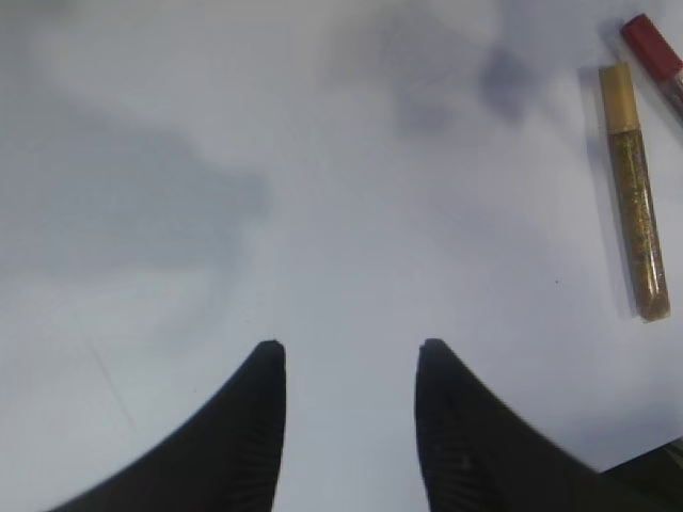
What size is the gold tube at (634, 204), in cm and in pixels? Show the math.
Physical size ≈ 12.7 cm
Opposite edges: (612, 65), (654, 320)
Apparent size = √((654 − 612)² + (320 − 65)²) = 258 px
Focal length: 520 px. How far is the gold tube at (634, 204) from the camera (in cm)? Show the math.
Depth = focal length × physical size ÷ apparent size = 520 × 12.7 ÷ 258 = 25.6 cm
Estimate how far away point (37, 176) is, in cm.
23.0
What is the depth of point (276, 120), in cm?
24.1
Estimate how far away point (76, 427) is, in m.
0.244
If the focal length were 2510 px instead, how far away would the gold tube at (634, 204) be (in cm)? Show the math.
Depth = focal length × physical size ÷ apparent size = 2510 × 12.7 ÷ 258 = 123.6 cm
